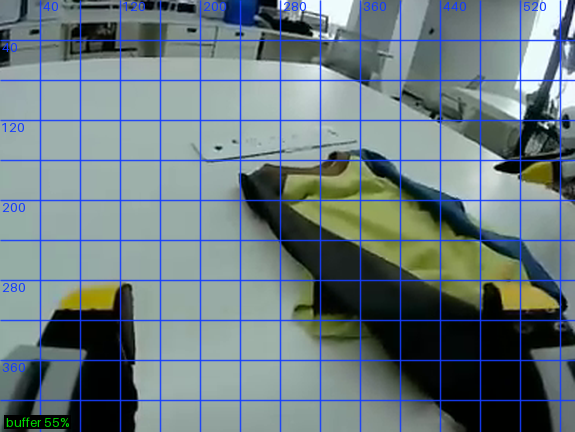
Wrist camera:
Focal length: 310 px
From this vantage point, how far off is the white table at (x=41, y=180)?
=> About 280 millimeters
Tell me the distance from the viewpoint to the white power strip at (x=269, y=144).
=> About 465 millimeters
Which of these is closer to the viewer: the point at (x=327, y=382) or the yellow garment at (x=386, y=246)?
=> The point at (x=327, y=382)
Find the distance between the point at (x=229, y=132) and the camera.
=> About 468 millimeters
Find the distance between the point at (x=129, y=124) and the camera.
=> About 430 millimeters
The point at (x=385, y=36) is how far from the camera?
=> About 3525 millimeters
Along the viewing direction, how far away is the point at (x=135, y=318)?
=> About 200 millimeters
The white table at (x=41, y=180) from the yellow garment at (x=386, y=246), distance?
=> About 401 millimeters
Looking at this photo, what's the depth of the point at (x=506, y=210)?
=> About 449 millimeters
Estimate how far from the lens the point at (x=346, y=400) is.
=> About 183 millimeters
